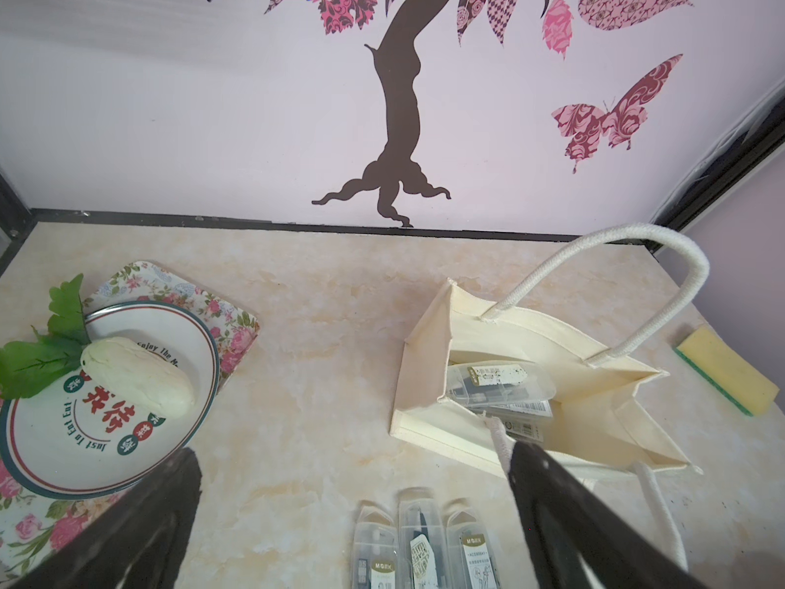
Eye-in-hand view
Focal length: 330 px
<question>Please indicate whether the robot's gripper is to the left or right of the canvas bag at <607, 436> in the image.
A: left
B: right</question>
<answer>A: left</answer>
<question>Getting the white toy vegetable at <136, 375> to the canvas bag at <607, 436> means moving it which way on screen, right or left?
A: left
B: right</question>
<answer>B: right</answer>
